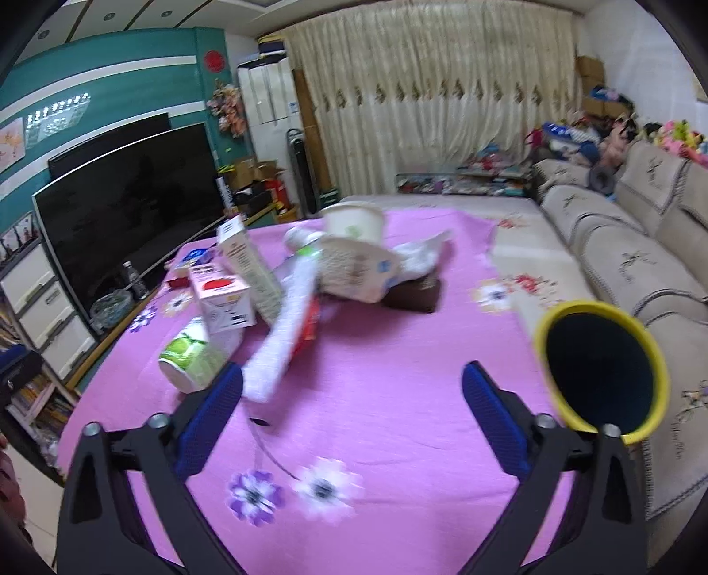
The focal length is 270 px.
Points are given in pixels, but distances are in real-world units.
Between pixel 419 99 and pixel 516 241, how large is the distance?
178.8 centimetres

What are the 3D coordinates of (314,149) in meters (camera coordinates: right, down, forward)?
(-0.384, -1.458, 2.545)

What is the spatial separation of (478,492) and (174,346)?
0.952 ft

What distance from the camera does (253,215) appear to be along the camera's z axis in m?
2.02

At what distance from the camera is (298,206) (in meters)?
2.50

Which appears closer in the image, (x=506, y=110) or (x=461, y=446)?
(x=461, y=446)

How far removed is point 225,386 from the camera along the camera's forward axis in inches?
3.58

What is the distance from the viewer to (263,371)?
19.6 centimetres

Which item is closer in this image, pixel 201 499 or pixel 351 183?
pixel 201 499

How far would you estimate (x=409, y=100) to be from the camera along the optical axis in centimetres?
218.0

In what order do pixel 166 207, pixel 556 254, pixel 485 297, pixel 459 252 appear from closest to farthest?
1. pixel 485 297
2. pixel 459 252
3. pixel 556 254
4. pixel 166 207

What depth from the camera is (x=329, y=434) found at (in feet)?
0.64

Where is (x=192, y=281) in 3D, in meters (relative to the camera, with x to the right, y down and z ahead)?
(-0.171, -0.009, 0.258)

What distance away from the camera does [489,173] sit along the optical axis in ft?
6.82

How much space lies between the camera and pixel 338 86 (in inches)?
87.10

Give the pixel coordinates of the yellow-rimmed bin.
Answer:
[602, 372]

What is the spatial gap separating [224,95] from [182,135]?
2.440 feet

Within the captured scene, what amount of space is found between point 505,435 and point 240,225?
293 millimetres
